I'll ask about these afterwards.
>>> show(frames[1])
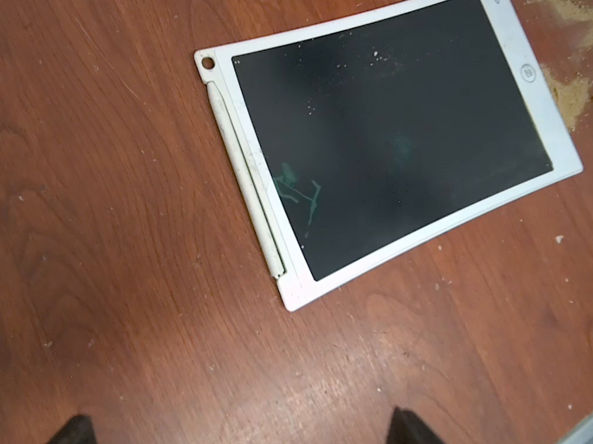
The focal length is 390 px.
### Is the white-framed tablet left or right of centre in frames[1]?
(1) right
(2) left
1

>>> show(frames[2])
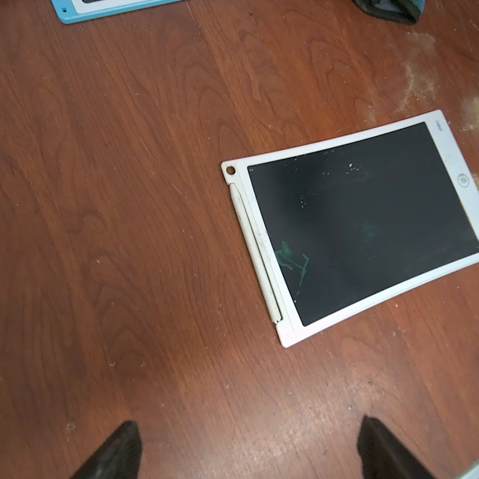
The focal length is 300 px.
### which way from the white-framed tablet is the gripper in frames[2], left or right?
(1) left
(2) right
1

